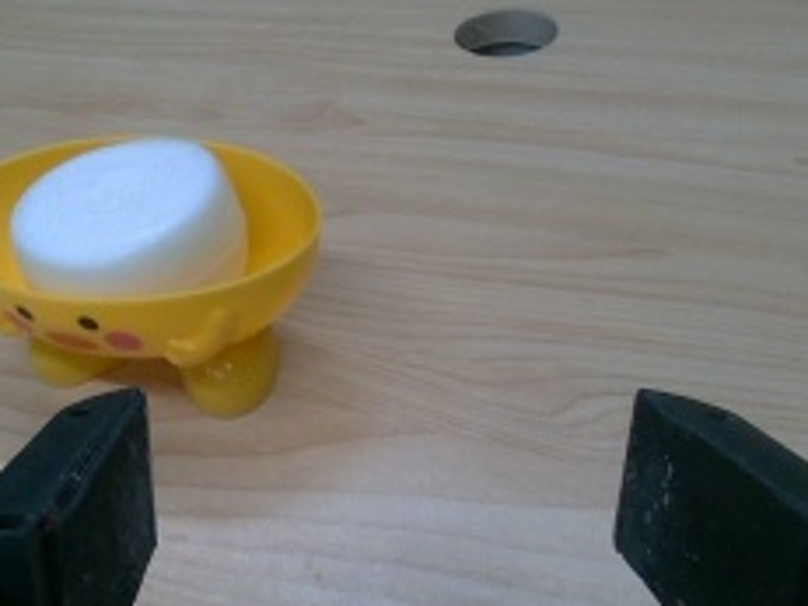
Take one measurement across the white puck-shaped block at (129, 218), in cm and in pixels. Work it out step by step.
Real size ≈ 6.5 cm
Endpoints: (10, 229), (244, 208)
Size in the image = √((244 − 10)² + (229 − 208)²) = 235 px
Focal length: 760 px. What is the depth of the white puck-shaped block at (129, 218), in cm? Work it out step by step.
Depth = focal length × real size / size in the image = 760 × 6.5 / 235 = 21.0 cm
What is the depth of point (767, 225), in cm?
26.2
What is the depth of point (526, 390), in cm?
23.0
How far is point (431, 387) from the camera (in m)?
0.235
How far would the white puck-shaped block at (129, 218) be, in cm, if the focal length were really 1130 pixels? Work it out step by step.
Depth = focal length × real size / size in the image = 1130 × 6.5 / 235 = 31.3 cm
